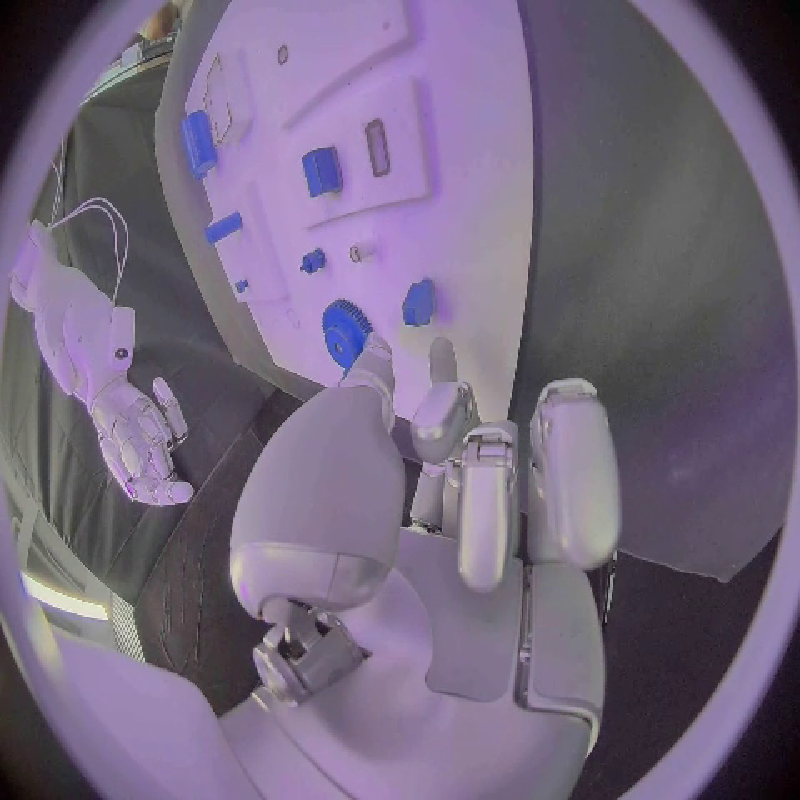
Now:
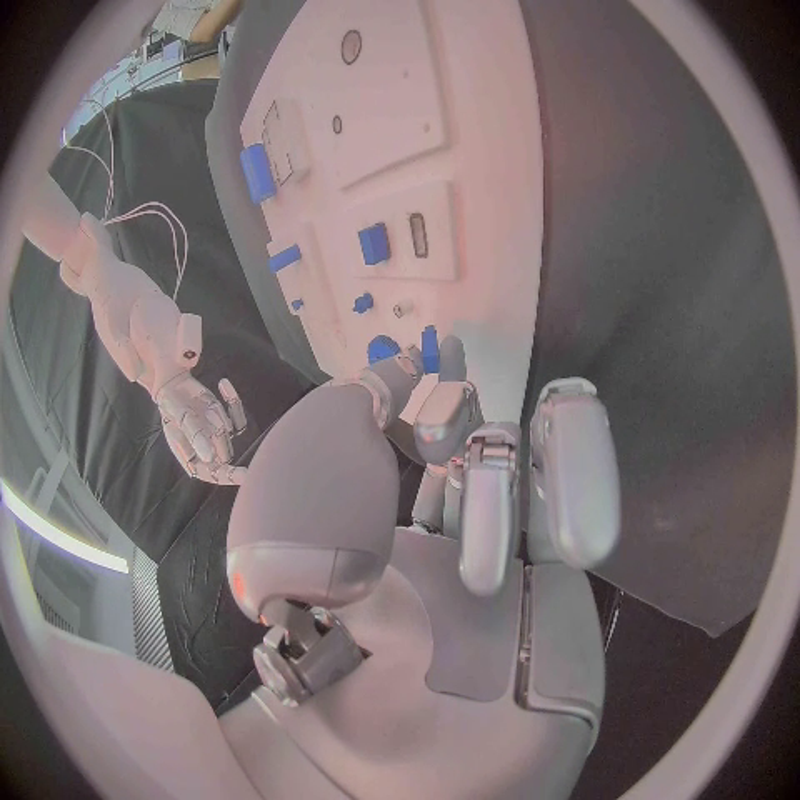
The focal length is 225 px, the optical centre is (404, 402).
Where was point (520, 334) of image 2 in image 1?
[514, 253]
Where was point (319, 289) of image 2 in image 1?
[263, 258]
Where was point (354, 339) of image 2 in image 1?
[306, 314]
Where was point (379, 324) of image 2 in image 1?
[333, 283]
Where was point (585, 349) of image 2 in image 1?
[594, 265]
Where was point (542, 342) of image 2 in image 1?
[541, 263]
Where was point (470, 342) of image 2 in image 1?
[449, 278]
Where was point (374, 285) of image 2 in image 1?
[325, 232]
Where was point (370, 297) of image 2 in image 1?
[322, 252]
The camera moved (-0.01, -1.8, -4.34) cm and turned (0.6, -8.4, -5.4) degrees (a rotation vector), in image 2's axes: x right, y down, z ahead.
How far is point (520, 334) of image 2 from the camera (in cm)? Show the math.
Match in image 1: (514, 253)
Lens distortion: too large to triangulate
Estimated depth ≈ 13.2 cm
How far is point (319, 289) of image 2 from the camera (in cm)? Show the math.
Match in image 1: (263, 258)
Lens distortion: too large to triangulate
Estimated depth ≈ 25.4 cm
